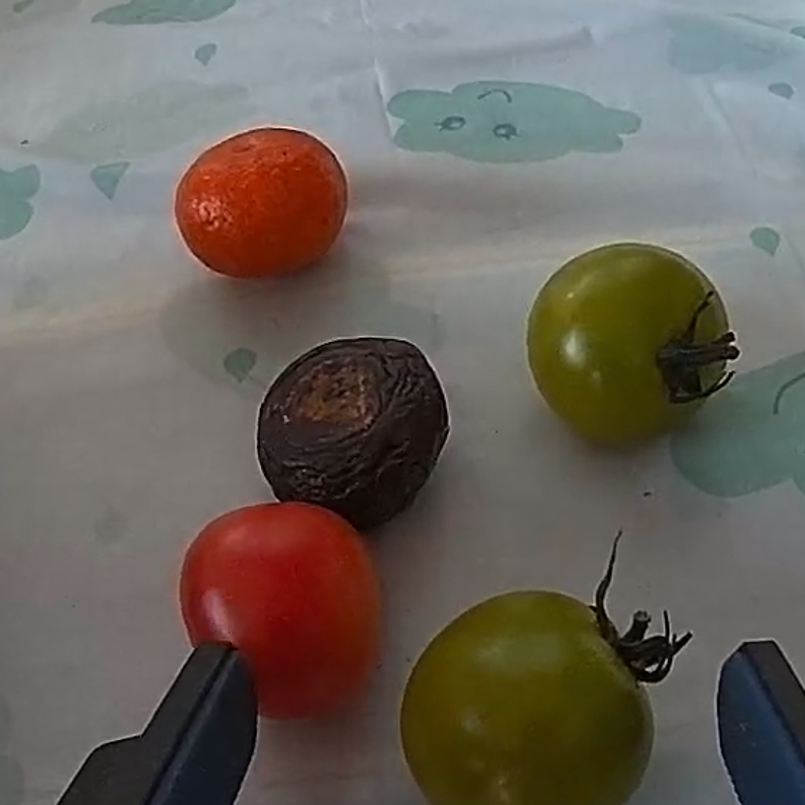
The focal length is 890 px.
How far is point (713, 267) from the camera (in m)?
0.20
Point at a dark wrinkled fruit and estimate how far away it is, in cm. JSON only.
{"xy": [354, 433], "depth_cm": 14.6}
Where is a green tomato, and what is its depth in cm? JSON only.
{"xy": [525, 719], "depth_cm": 10.6}
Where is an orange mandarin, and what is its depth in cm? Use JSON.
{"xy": [263, 202], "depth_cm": 17.8}
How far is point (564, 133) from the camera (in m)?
0.23
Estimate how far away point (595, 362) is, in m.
0.15
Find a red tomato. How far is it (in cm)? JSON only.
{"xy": [282, 606], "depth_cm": 12.3}
